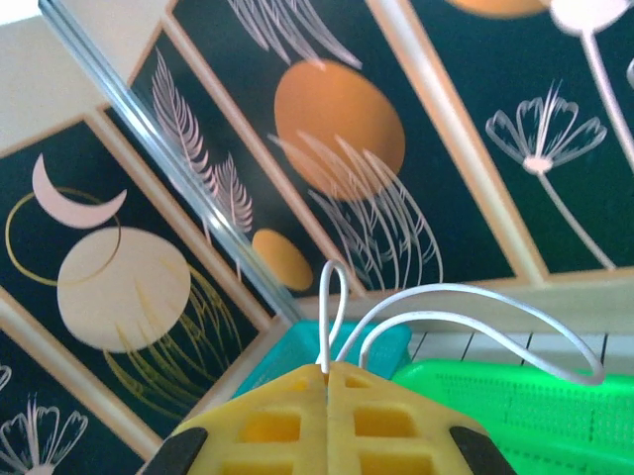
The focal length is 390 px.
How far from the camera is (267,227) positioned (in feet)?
2.824

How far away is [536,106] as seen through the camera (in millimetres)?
415

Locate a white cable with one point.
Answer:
[466,289]

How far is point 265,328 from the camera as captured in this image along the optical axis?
97.8 centimetres

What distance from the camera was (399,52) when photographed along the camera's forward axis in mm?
461

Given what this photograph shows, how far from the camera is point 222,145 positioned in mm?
772

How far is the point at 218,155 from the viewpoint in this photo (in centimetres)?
80.0

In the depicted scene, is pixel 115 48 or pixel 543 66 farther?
pixel 115 48

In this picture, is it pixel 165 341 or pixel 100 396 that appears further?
pixel 165 341

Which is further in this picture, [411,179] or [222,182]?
[222,182]

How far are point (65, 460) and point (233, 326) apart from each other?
39.3 cm

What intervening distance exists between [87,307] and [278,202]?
42.2cm

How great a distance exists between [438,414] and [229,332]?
0.901m

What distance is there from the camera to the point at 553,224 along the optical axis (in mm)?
484

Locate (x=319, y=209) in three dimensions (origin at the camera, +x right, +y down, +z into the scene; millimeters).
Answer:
(5, -60, 723)

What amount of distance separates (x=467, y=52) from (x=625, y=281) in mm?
338

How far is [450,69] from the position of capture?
0.442 m

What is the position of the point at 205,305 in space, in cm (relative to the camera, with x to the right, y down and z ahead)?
(-25.5, 14.6, 89.5)
